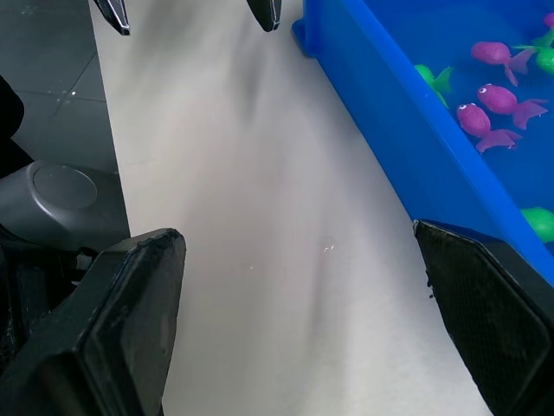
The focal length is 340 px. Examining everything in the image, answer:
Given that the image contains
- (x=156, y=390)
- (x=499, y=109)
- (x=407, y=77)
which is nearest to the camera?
(x=156, y=390)

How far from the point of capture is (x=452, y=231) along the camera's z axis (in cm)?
8.0

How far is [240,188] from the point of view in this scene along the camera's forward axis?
8.73 inches

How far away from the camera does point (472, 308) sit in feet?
0.23

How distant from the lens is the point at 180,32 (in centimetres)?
29.4

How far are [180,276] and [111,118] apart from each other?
0.21 m

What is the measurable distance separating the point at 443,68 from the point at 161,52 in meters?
0.22

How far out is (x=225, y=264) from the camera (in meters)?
0.20

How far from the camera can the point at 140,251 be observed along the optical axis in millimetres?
69

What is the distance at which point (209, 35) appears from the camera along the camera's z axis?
28.9 cm

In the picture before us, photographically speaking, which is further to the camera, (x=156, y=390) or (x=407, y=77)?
(x=407, y=77)

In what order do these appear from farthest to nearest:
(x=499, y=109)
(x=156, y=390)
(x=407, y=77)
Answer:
(x=499, y=109), (x=407, y=77), (x=156, y=390)

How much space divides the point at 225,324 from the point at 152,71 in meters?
0.21

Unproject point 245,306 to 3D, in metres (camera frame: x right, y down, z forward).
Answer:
(-0.017, 0.055, 0.185)

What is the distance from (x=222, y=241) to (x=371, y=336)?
9.9 centimetres

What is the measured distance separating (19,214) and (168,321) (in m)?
0.31

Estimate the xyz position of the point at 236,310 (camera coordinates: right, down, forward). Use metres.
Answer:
(-0.022, 0.057, 0.184)

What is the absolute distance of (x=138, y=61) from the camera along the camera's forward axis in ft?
0.92

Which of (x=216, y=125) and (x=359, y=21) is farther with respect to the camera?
(x=216, y=125)

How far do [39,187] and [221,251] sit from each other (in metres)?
0.22

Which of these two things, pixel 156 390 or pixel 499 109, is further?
pixel 499 109

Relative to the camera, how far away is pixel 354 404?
0.538ft

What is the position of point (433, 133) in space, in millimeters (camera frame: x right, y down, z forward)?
(65, -30, 140)
